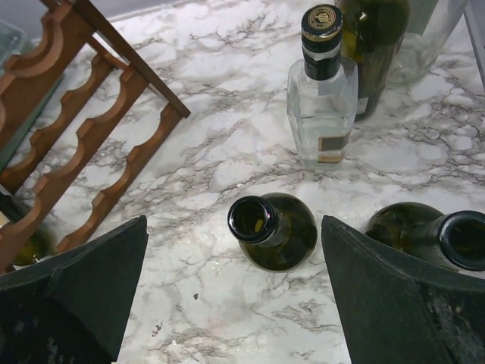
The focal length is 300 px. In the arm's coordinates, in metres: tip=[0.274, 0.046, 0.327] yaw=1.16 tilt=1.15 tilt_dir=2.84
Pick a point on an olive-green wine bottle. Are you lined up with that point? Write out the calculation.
Olive-green wine bottle: at (445, 240)
Where the gripper would land if lowered vertically: (244, 228)
Gap right in the picture ≈ 0.102 m
Gap up in the picture ≈ -0.010 m
Picture right, in the arm's axes = (cos(yaw), sin(yaw)) = (cos(1.16), sin(1.16)) = (0.399, 0.917)
Picture up, in the arm's axes = (-sin(yaw), cos(yaw)) = (-0.917, 0.399)
Move = gap right × picture right + gap up × picture up = 0.102 × (0.399, 0.917) + (-0.010) × (-0.917, 0.399) = (0.050, 0.090) m
Goal = tip + move = (0.274, 0.046) + (0.050, 0.090) = (0.324, 0.136) m
Distance to move = √(0.050² + 0.090²) = 0.103 m
Lined up (within 0.02 m)? 0.103 ≥ 0.02, so no
